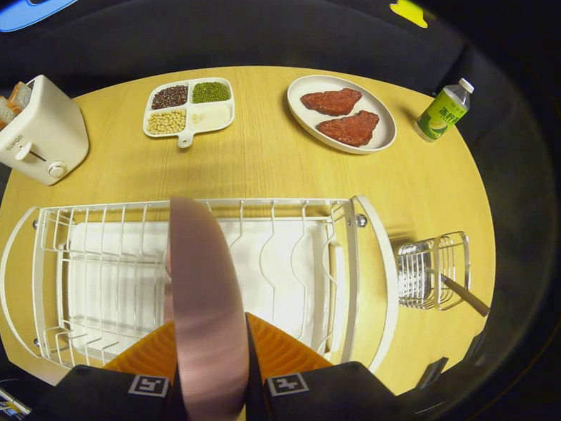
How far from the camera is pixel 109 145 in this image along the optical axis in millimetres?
316

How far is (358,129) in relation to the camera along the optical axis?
1.191 feet

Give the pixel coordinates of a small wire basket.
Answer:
[432,269]

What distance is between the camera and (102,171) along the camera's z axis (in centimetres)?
29.8

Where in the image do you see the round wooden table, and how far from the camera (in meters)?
(255, 166), 0.333 meters

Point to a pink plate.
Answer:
[202,301]

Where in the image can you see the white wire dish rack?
(84, 279)

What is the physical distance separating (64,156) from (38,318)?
0.963 feet

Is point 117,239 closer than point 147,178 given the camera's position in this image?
Yes

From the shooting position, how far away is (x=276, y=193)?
1.043 ft

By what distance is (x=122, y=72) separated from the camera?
368 millimetres

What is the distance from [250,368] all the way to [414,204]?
37.3 centimetres

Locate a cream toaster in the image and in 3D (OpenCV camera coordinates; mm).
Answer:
(38, 134), at (-314, -136, 170)

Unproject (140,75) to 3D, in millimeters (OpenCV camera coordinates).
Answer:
(-302, -389, 397)

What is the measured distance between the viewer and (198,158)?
32.7cm

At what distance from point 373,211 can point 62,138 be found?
0.43 metres

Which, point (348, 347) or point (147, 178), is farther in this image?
point (147, 178)

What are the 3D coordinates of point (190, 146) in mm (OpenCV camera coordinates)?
(-134, -117, 332)

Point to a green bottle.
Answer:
(441, 112)

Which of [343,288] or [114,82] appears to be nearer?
[343,288]

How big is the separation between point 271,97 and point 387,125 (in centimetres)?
22.1

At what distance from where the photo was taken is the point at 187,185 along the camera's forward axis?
0.31 m

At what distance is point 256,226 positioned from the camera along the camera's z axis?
29.2 cm
